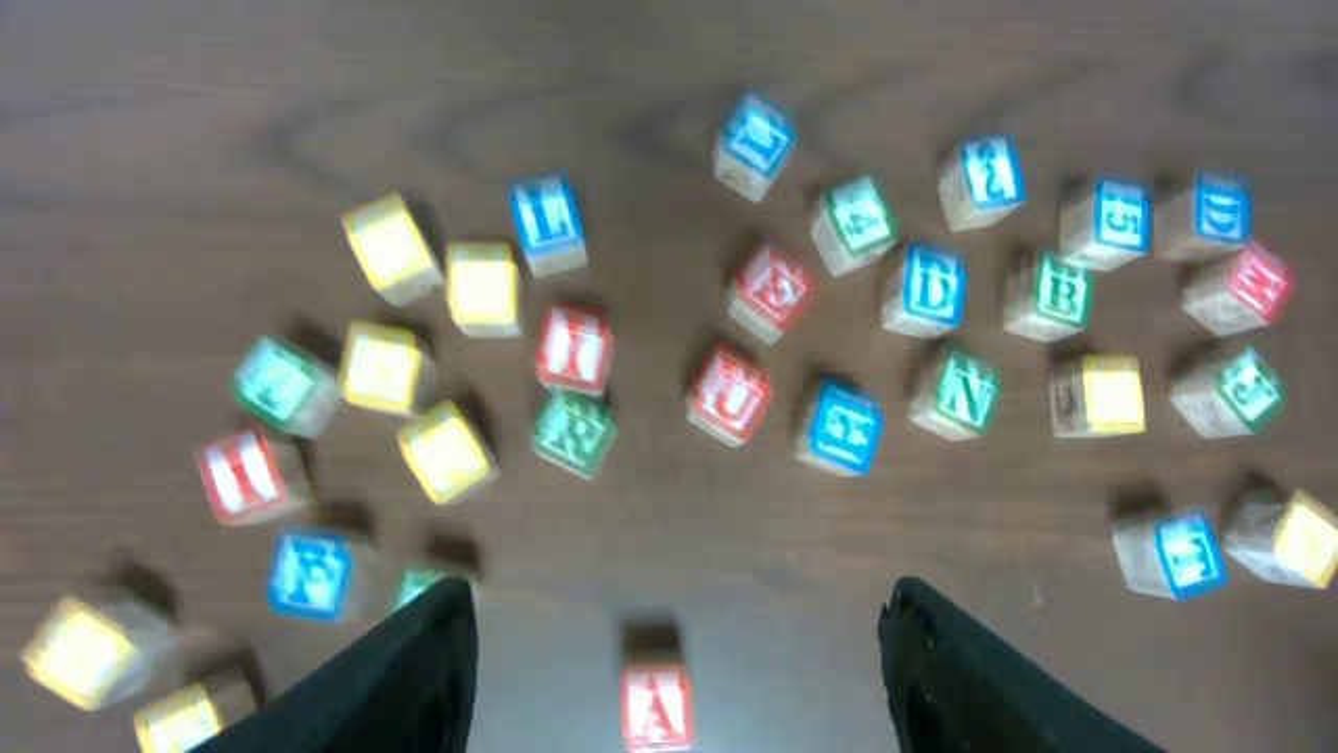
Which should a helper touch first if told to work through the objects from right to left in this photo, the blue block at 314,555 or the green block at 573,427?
The green block.
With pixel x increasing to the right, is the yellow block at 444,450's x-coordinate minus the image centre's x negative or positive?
Negative.
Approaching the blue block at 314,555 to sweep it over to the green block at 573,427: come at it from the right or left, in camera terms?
Left.
